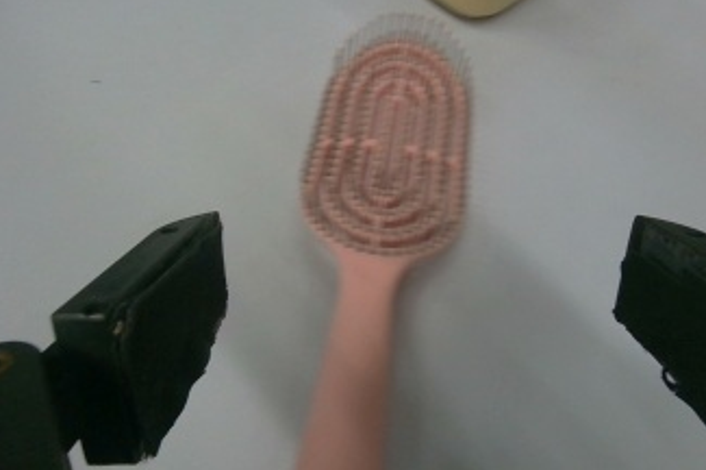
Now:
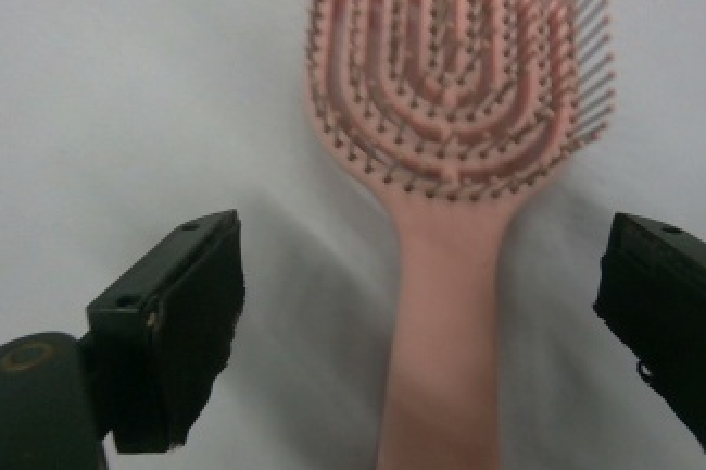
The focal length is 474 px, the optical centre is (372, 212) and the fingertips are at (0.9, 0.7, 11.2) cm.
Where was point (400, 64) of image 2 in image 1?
[355, 184]
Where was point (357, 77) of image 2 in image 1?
[330, 189]
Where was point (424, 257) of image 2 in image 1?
[350, 285]
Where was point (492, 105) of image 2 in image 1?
[405, 208]
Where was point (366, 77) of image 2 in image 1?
[335, 190]
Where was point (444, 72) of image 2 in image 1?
[379, 189]
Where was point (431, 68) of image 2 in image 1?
[372, 187]
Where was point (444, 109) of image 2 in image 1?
[376, 208]
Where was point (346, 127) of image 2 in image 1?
[319, 214]
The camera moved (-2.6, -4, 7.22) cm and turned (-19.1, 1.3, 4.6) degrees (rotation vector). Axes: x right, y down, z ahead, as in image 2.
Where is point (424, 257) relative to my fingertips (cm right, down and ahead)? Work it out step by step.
In image 1: (350, 285)
Lens distortion: small
With the camera's turn undone = (350, 285) rotated by (19.1, -1.3, -4.6) degrees = (339, 128)
Parallax in y = 128 - 257 = -129 px
Pixels from centre = 128 - 212 = -84 px
Depth = (focal length * move down - pixels from centre * move ahead) / parallax = (474 * (-4) - (-84) * 7.22) / (-129) = (-1896 - (-606.48)) / (-129) = -1289.52 / (-129) = 10.0 cm
Right of the camera = (x - centre x) * depth / focal length = (424 - 372) * 10.0 / 474 = 1.1 cm
Down from the camera = (y - centre y) * depth / focal length = (257 - 212) * 10.0 / 474 = 0.9 cm
Offset = (right, down, depth) - fingertips = (1.1, 0.9, 10.0) - (0.9, 0.7, 11.2) = (0.2, 0.2, -1.2) cm
If I closed now, would that point be between the fingertips? yes
